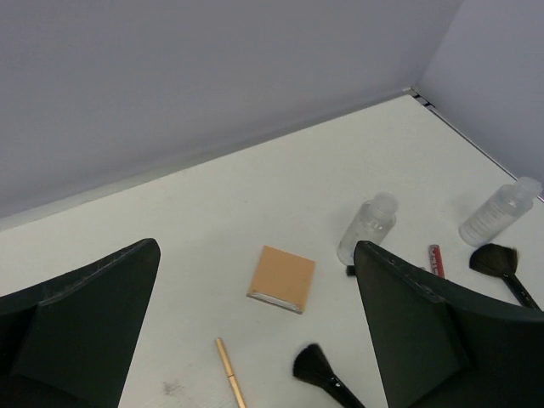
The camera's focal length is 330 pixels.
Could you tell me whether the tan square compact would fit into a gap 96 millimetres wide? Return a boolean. True
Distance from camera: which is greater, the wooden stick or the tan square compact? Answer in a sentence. In this photo, of the wooden stick and the tan square compact, the more distant one is the tan square compact.
